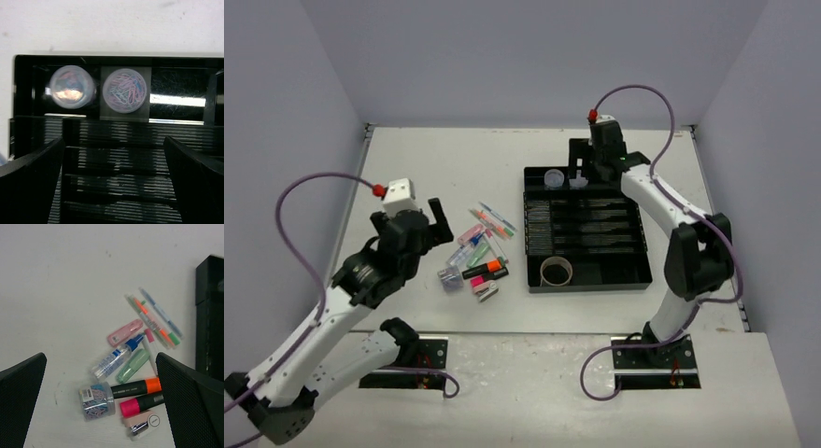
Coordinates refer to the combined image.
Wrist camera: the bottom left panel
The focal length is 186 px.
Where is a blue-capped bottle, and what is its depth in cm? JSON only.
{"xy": [113, 359], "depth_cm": 35.0}
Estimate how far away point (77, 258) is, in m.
0.42
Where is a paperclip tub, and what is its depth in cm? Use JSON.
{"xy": [96, 400], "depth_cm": 30.3}
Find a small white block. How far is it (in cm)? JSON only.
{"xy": [144, 425], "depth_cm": 33.8}
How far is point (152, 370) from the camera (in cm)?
38.7
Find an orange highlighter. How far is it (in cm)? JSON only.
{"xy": [137, 388], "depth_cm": 36.0}
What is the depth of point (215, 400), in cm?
6.6
